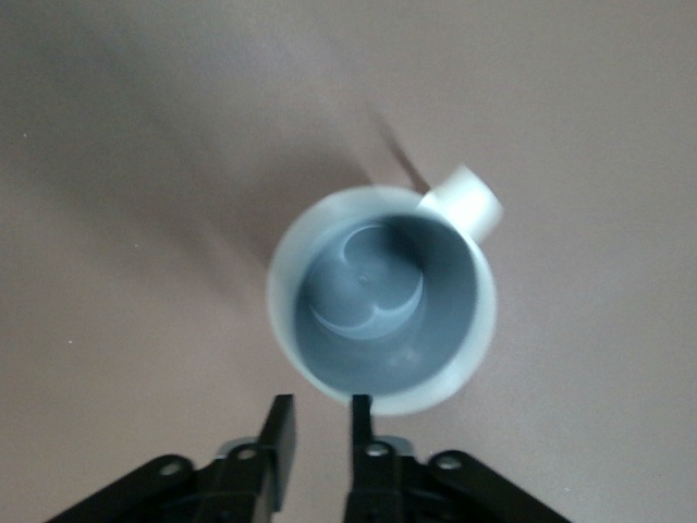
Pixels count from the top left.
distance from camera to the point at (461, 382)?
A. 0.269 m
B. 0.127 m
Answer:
A
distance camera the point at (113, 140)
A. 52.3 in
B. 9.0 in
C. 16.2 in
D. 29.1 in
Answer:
B
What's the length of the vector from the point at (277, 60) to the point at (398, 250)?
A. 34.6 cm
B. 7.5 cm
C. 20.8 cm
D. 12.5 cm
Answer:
D
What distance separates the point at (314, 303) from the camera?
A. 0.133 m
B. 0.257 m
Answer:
B
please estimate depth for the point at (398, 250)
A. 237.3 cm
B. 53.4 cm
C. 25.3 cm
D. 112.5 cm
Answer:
C
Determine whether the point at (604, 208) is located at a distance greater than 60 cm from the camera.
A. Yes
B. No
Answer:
B
